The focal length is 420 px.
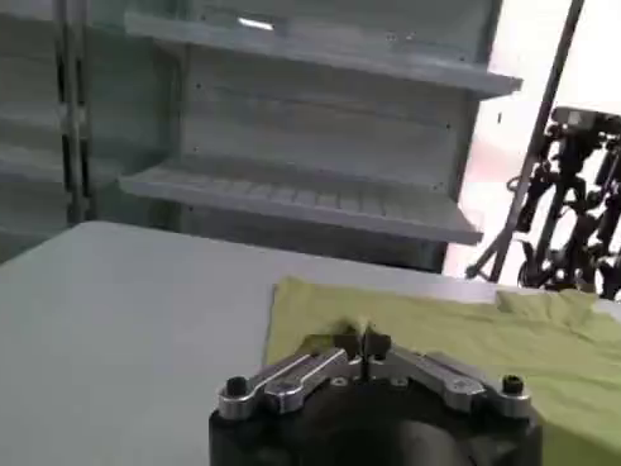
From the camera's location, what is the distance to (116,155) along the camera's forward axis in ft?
3.45

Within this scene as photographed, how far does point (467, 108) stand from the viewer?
1265 millimetres

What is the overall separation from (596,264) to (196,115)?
127.1cm

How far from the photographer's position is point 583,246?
102.0 cm

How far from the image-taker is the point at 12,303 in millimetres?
413

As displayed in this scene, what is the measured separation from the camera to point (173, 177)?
3.677 ft

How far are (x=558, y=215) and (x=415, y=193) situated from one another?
0.40 m

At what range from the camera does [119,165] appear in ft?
3.52

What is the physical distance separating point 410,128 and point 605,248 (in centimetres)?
65.8

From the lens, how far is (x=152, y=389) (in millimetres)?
328

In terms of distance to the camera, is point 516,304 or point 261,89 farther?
point 261,89

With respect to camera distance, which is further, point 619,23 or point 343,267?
point 619,23

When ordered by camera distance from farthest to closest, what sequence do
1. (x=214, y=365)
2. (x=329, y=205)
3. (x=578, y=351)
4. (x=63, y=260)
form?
1. (x=329, y=205)
2. (x=63, y=260)
3. (x=578, y=351)
4. (x=214, y=365)

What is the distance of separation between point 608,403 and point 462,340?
14.3 centimetres

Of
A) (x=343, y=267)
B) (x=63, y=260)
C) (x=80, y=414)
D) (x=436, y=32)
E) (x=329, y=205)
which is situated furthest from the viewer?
(x=436, y=32)

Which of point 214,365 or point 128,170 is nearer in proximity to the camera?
point 214,365

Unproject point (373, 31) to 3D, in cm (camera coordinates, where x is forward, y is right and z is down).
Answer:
(125.1, 19.1, -60.7)

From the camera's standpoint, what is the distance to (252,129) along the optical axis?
52.76 inches

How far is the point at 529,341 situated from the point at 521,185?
1.691 feet

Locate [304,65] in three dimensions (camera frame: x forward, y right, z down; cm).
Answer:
(126.5, -1.7, -50.5)

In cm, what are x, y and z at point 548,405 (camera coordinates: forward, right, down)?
(35.8, 21.4, 15.5)

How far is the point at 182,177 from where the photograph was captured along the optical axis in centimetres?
113.2

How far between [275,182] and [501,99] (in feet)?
2.54
